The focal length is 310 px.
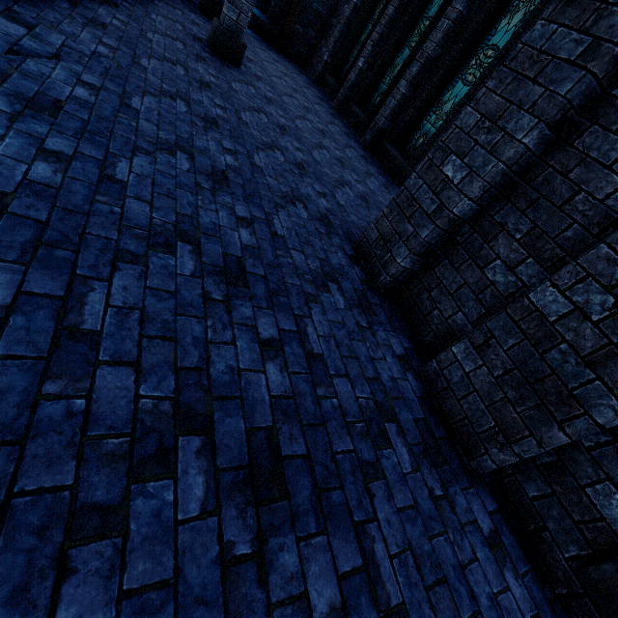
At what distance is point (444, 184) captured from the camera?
3164mm

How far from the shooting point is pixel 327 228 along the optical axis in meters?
4.12

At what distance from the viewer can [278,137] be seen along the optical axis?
18.0 ft

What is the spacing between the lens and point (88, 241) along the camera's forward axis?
1.96 meters

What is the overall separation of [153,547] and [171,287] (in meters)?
1.43

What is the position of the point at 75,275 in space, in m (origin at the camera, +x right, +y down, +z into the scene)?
(-1.33, -0.19, 1.77)

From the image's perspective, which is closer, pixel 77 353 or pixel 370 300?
pixel 77 353

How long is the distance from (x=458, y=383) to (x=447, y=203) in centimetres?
176

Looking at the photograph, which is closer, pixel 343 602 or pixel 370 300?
pixel 343 602

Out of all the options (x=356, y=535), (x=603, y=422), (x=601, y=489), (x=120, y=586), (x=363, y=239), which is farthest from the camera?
(x=363, y=239)

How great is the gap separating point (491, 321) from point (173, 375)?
2.45 meters

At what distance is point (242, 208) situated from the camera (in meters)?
3.26

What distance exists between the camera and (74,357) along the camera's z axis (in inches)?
58.9

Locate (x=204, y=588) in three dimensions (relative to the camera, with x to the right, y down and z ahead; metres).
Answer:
(-0.41, 1.11, 1.22)

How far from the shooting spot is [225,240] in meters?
2.74

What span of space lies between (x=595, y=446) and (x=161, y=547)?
8.99 ft

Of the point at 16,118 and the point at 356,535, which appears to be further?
the point at 16,118

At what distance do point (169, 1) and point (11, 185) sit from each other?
9302mm

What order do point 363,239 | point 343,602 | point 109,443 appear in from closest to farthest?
point 109,443 → point 343,602 → point 363,239

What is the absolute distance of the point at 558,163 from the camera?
8.59ft

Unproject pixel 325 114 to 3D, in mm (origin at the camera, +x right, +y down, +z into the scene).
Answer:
(529, -6090, 9672)

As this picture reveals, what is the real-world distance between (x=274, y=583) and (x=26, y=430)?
122 centimetres

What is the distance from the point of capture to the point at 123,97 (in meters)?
3.39
